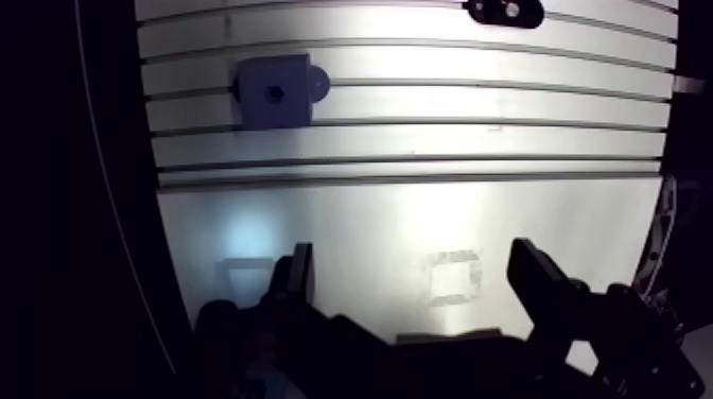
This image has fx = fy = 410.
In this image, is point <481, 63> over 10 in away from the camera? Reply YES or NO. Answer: YES.
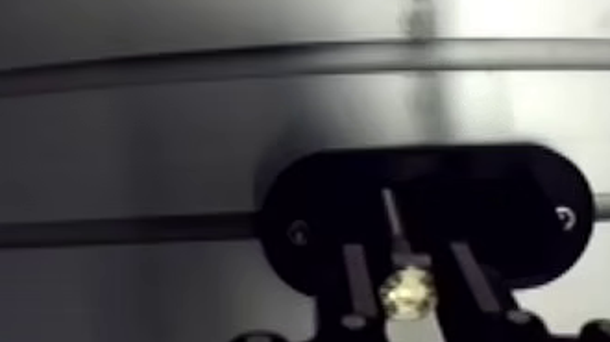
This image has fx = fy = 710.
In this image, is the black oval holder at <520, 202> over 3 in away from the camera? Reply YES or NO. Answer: YES.
